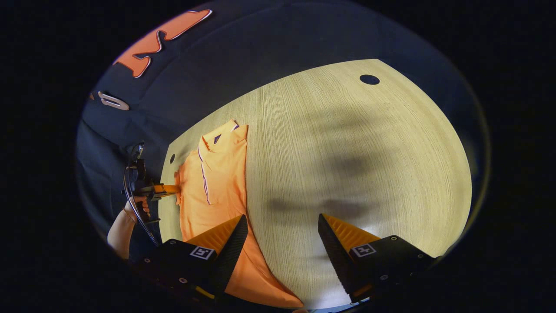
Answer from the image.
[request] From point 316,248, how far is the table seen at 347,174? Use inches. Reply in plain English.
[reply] Around 5.7 inches.
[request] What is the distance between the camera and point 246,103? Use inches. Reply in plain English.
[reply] Depth: 16.2 inches.
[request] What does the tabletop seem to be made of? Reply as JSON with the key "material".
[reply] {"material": "wood"}
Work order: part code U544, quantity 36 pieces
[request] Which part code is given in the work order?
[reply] U544
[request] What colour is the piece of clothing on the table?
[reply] Orange
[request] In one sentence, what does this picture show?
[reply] A gripper's two jaws reach over a table where a garment is laid out, with another gripper and part of a person's arm at the left.
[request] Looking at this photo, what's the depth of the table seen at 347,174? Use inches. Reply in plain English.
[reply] Close to 7.9 inches.
